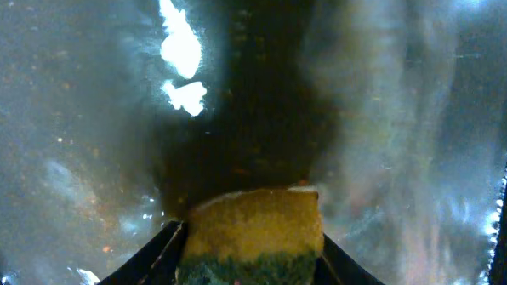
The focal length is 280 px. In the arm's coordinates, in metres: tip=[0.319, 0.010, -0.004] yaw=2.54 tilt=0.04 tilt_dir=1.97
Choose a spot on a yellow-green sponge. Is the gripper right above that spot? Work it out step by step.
Yellow-green sponge: pixel (255, 230)
Where the gripper would land: (239, 232)
Offset right in the image ≈ 0.003 m
Offset up in the image ≈ 0.018 m
Image right, in the arm's axes = (cos(yaw), sin(yaw)) = (cos(2.54), sin(2.54)) = (-0.824, 0.566)
Image up, in the arm's axes = (-sin(yaw), cos(yaw)) = (-0.566, -0.824)
Move = offset right · image right + offset up · image up = 0.003 · (-0.824, 0.566) + 0.018 · (-0.566, -0.824) = (-0.013, -0.013) m
New position = tip + move = (0.319, 0.010) + (-0.013, -0.013) = (0.306, -0.003) m
Distance to move = √((-0.013)² + (-0.013)²) = 0.018 m
Lined up (within 0.02 m)? 0.018 < 0.02, so yes
